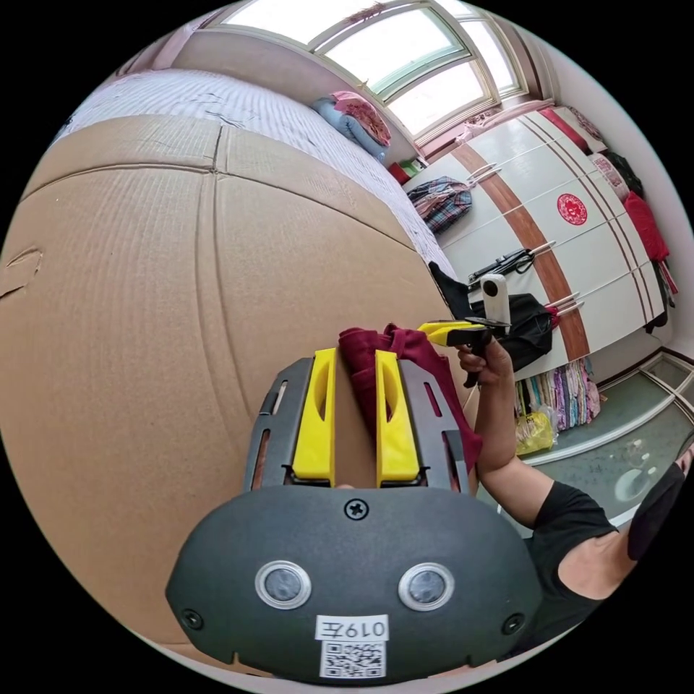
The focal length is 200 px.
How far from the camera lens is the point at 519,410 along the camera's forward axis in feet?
7.213

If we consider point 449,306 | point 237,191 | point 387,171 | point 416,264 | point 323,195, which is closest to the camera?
point 237,191

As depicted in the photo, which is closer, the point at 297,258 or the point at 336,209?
the point at 297,258

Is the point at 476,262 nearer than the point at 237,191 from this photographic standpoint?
No

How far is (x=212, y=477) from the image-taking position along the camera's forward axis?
15.3cm

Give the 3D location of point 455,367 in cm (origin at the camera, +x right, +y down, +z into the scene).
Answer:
(33.3, 4.7, 60.7)

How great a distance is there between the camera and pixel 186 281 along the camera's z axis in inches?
7.86

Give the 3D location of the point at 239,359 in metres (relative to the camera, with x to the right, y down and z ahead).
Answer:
(-0.133, 0.008, 0.218)

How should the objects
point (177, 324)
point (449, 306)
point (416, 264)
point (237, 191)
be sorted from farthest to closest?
point (449, 306) > point (416, 264) > point (237, 191) > point (177, 324)

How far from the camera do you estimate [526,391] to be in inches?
84.63

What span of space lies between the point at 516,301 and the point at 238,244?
2747mm

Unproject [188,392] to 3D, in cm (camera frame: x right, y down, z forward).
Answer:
(-17.4, 4.1, 17.1)

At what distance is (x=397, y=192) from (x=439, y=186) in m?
1.339

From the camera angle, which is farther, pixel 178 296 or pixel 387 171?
pixel 387 171

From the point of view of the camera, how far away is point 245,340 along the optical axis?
230 millimetres

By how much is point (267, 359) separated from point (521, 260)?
299.5 cm

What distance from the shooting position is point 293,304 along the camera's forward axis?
0.950ft

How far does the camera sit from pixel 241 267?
0.254 m

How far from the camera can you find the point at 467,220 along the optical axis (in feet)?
7.282

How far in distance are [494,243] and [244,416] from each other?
3.137 metres

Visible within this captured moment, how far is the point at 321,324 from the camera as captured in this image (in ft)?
1.010

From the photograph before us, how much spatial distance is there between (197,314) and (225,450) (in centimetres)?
16.0

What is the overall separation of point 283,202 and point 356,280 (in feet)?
0.810
